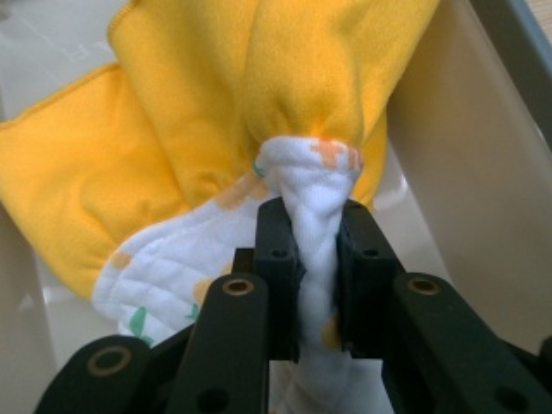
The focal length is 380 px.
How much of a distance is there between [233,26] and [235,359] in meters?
0.068

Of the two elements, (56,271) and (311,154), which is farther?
(56,271)

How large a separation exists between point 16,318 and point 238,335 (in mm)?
129

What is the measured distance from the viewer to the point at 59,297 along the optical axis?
16.3 cm

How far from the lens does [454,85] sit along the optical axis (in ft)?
0.435

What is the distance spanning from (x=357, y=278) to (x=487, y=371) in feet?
0.091

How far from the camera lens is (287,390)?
0.298 ft

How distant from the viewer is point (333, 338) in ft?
0.265

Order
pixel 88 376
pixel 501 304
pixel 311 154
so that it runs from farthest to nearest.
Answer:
pixel 501 304 > pixel 311 154 > pixel 88 376

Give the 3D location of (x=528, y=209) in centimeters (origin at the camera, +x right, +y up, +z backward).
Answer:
(8.0, -0.1, -11.8)

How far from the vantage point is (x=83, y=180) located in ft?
0.408

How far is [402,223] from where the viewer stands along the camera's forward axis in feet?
0.588

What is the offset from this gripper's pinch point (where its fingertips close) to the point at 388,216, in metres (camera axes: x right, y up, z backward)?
(0.046, 0.003, -0.066)

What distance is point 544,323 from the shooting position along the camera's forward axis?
12.0 centimetres

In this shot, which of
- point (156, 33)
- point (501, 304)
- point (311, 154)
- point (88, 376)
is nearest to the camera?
point (88, 376)

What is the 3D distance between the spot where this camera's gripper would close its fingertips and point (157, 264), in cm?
4.5

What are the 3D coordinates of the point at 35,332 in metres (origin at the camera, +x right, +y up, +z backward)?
(-0.098, -0.051, -0.151)

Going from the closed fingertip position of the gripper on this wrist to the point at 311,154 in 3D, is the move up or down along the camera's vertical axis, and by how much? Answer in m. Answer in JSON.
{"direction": "up", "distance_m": 0.018}

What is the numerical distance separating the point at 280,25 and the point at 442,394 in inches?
2.73

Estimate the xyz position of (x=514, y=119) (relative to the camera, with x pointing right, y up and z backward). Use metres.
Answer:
(0.072, 0.026, -0.113)

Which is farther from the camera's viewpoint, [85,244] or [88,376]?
[85,244]

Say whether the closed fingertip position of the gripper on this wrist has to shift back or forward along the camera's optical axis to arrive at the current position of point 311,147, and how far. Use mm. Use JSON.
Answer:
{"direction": "back", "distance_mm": 40}

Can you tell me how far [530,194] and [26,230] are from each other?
0.539ft

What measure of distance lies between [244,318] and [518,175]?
0.339 ft

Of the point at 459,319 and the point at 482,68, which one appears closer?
the point at 459,319

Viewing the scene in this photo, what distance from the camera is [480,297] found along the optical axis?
0.155 m

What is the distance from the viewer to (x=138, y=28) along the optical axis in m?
0.108
